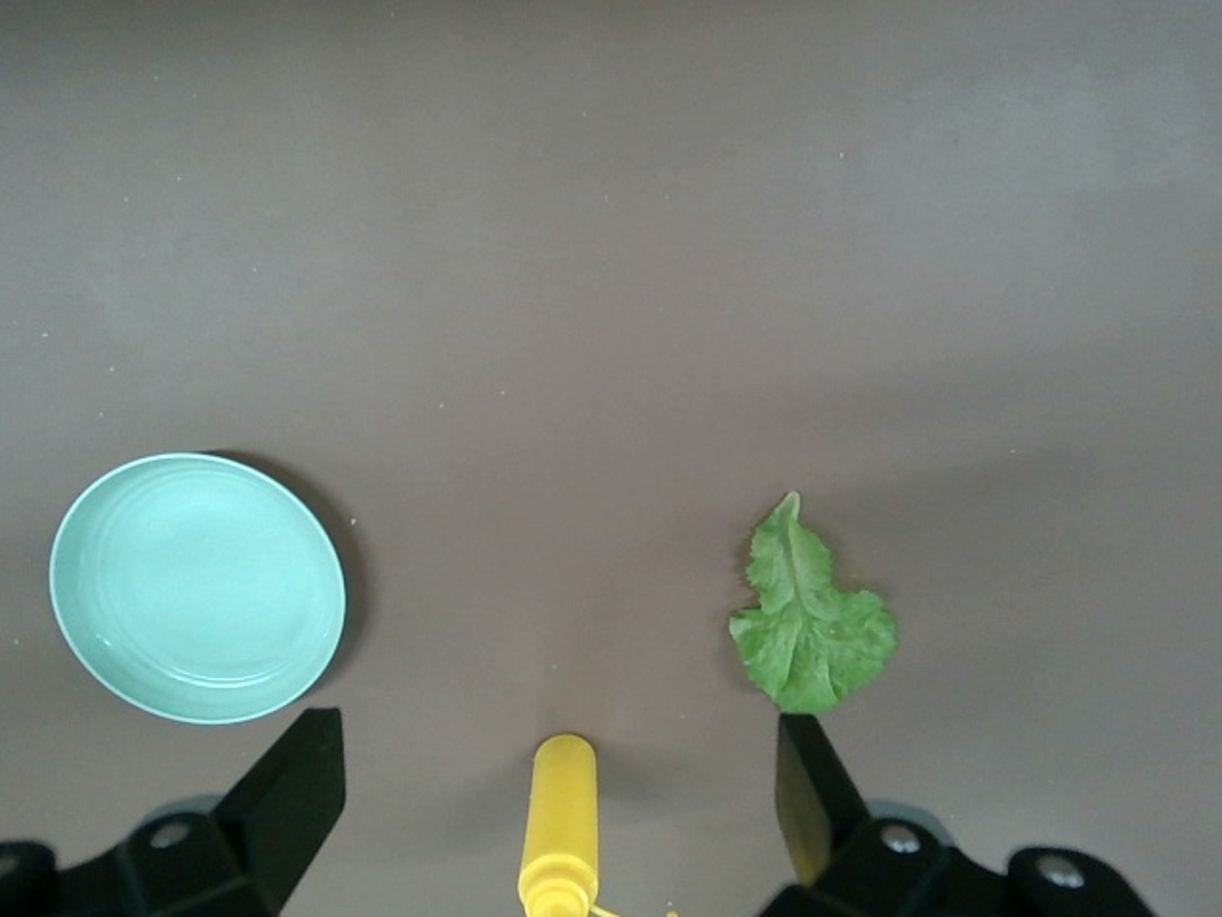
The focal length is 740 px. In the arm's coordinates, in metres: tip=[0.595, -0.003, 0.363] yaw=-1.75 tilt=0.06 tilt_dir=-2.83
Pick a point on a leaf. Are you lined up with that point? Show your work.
Leaf: pixel (810, 621)
Where the gripper would land: (579, 457)
Gap right in the picture: about 0.168 m
Gap up in the picture: about -0.125 m
Picture right, in the arm's axes = (cos(yaw), sin(yaw)) = (cos(-1.75), sin(-1.75)) = (-0.178, -0.984)
Picture up, in the arm's axes = (-sin(yaw), cos(yaw)) = (0.984, -0.178)
Move = gap right * picture right + gap up * picture up = 0.168 * (-0.178, -0.984) + (-0.125) * (0.984, -0.178) = (-0.153, -0.143) m
New position = tip + move = (0.595, -0.003) + (-0.153, -0.143) = (0.442, -0.146) m
Length of the move = sqrt((-0.153)^2 + (-0.143)^2) = 0.209 m
Lined up (within 0.02 m)? 0.209 >= 0.02, so no
